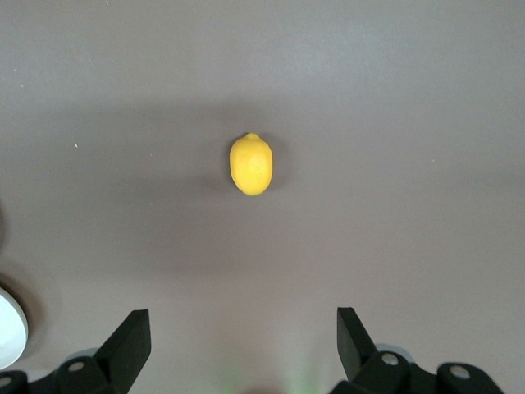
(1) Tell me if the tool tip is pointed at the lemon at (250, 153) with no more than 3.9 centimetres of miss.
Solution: no
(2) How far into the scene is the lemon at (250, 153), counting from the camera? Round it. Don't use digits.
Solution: forty-five centimetres
